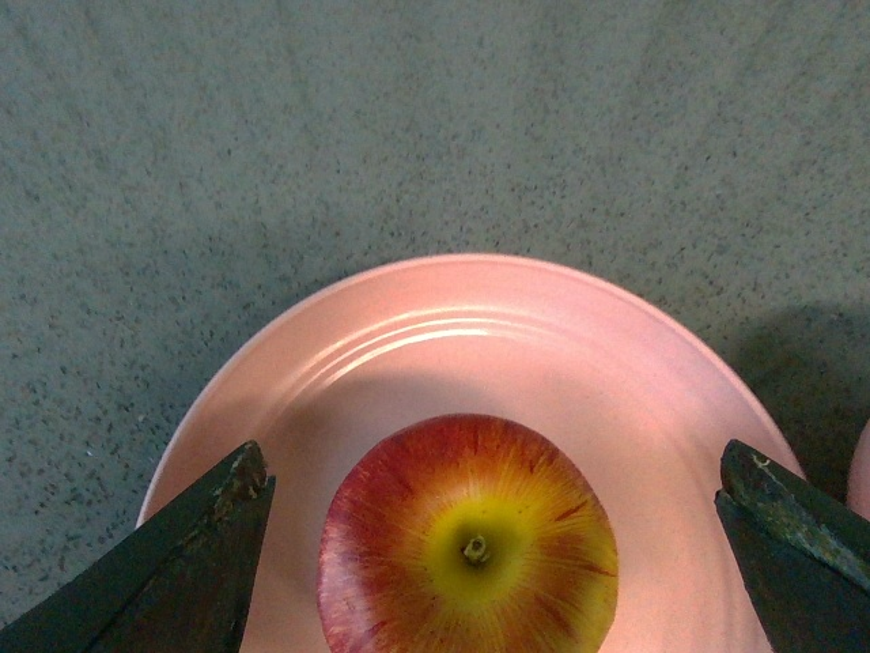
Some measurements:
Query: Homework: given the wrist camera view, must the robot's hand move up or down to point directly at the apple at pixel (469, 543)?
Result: Down
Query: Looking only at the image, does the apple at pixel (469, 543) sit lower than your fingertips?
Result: Yes
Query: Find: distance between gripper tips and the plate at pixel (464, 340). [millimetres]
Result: 106 millimetres
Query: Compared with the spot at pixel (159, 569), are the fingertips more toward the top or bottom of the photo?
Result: Top
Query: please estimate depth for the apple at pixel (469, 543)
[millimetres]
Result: 118 millimetres
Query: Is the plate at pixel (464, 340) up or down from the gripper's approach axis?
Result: Down
